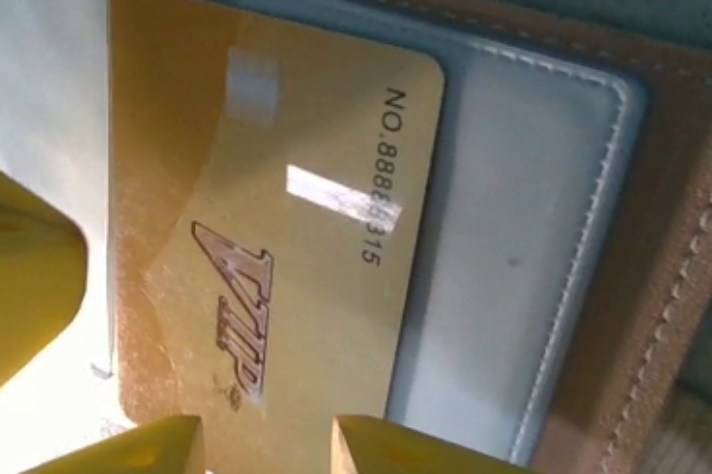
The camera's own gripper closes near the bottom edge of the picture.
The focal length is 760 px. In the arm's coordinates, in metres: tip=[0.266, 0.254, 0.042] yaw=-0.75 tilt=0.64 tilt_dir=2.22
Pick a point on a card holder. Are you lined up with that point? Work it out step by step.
Card holder: pixel (695, 184)
Going straight down, the gripper lands at: (357, 366)
Gap right in the picture ≈ 0.037 m
Gap up in the picture ≈ 0.035 m
Picture right, in the arm's axes = (cos(yaw), sin(yaw)) = (cos(-0.75), sin(-0.75)) = (0.732, -0.682)
Picture up, in the arm's axes = (-sin(yaw), cos(yaw)) = (0.682, 0.732)
Move = gap right · picture right + gap up · picture up = 0.037 · (0.732, -0.682) + 0.035 · (0.682, 0.732) = (0.051, 0.000) m
Target = tip + move = (0.266, 0.254) + (0.051, 0.000) = (0.317, 0.254) m
Distance to move = √(0.051² + 0.000²) = 0.051 m
Lined up (within 0.02 m)? 0.051 ≥ 0.02, so no
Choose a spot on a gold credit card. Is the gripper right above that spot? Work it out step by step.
Gold credit card: pixel (264, 262)
Going straight down, the gripper lands at: (357, 366)
Gap right in the picture ≈ -0.017 m
Gap up in the picture ≈ 0.012 m
Picture right, in the arm's axes = (cos(yaw), sin(yaw)) = (cos(-0.75), sin(-0.75)) = (0.732, -0.682)
Picture up, in the arm's axes = (-sin(yaw), cos(yaw)) = (0.682, 0.732)
Move = gap right · picture right + gap up · picture up = -0.017 · (0.732, -0.682) + 0.012 · (0.682, 0.732) = (-0.004, 0.020) m
Target = tip + move = (0.266, 0.254) + (-0.004, 0.020) = (0.262, 0.274) m
Distance to move = √((-0.004)² + 0.020²) = 0.02040 m
Lined up (within 0.02 m)? 0.02040 ≥ 0.02, so no
